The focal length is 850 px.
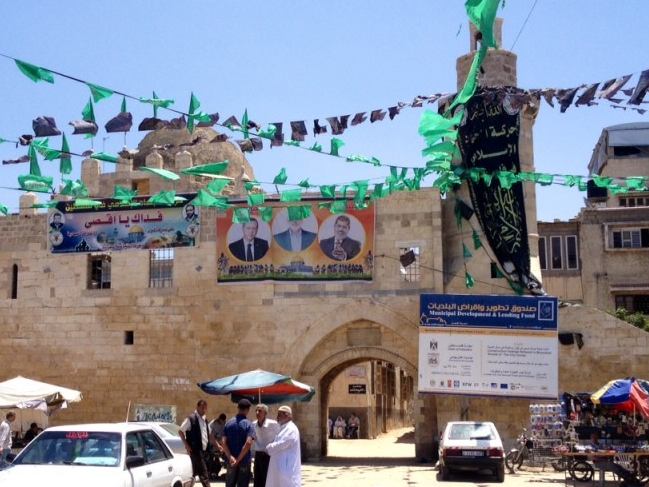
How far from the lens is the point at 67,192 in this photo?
14659mm

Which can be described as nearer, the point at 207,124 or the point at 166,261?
the point at 207,124

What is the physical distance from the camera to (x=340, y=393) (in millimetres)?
36093

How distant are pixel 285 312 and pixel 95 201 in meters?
5.44

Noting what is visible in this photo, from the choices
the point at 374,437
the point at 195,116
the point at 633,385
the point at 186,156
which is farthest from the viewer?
the point at 374,437

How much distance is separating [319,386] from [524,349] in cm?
551

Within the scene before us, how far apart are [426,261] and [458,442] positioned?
575cm

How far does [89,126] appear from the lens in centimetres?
1159

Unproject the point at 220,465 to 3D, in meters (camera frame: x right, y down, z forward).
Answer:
(-2.10, 4.49, 16.97)

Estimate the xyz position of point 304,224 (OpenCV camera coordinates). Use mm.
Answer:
(-510, -477, 21571)

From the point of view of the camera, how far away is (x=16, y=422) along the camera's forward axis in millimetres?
22780

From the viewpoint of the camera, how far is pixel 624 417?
17.2 m

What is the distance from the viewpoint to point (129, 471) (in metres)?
8.64

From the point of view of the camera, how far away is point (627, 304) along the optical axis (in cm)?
3659

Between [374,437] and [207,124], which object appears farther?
[374,437]

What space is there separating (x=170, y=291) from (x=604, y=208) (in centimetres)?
2307

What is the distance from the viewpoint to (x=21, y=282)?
23.1 m

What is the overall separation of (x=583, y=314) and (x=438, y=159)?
5353 millimetres

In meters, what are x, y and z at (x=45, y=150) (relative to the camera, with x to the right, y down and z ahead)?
(-4.04, -1.35, 12.27)

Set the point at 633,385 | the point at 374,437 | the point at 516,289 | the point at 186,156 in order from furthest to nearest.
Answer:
the point at 374,437 > the point at 186,156 > the point at 516,289 > the point at 633,385

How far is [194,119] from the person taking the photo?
39.2ft

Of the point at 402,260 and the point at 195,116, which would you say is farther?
the point at 402,260

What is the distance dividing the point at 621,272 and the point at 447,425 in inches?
847
